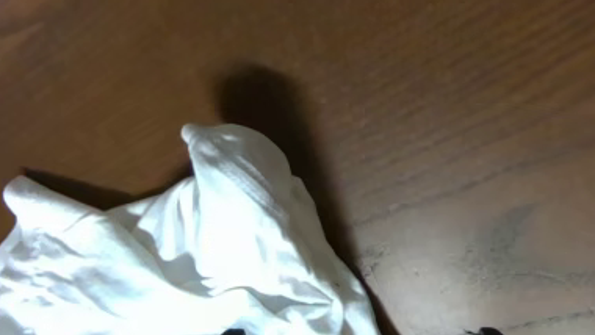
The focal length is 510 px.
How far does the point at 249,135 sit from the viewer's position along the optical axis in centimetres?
21.9

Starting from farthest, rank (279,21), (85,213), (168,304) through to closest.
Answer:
1. (85,213)
2. (168,304)
3. (279,21)

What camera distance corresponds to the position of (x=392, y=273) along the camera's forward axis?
0.237 metres

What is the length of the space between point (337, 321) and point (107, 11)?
18.7 cm

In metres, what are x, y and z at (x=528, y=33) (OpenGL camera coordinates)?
(0.092, 0.053, -0.193)

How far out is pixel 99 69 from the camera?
27.4cm

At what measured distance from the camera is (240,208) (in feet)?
0.680

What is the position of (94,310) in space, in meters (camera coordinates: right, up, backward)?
(-0.103, -0.074, -0.274)

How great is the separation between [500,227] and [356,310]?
0.255 ft

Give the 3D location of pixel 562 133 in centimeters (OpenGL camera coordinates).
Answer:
(10.8, 1.4, -19.6)

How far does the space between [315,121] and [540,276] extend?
12.2 centimetres

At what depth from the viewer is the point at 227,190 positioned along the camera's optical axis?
206 millimetres

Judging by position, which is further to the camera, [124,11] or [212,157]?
[124,11]

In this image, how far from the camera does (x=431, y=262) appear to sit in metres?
0.228

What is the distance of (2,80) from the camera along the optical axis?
29.9 centimetres

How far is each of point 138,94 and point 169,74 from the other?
22 mm

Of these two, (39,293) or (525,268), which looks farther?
(39,293)

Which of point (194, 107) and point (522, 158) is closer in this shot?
point (522, 158)

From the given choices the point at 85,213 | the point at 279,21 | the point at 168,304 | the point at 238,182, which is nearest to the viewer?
the point at 238,182

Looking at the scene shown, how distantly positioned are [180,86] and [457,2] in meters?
0.137

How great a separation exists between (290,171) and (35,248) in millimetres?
164

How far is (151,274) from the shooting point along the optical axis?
0.258m

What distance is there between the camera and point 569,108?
193 mm
